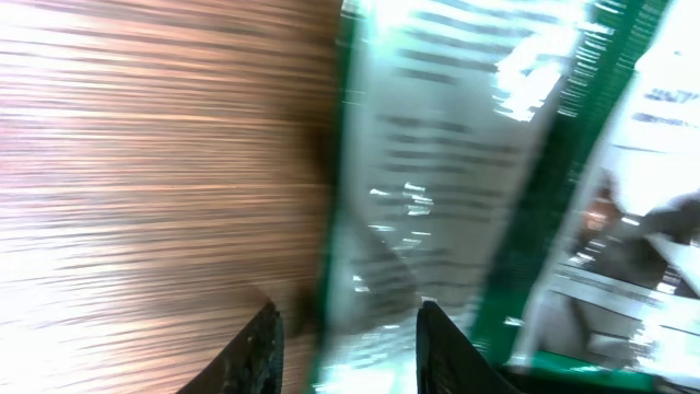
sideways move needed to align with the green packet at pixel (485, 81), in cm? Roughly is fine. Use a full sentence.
Centering the tool tip on the green packet at pixel (485, 81) calls for a sideways translation of 3cm right.
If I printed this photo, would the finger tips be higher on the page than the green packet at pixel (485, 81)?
No.
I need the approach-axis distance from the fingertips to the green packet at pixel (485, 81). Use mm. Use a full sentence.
Along the gripper's pointing direction, the green packet at pixel (485, 81) lies ahead of the fingertips by 21mm.
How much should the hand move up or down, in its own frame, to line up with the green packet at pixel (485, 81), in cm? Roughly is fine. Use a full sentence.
For the arm to point straight at the green packet at pixel (485, 81), its up/down shift in the gripper's frame is 6cm up.
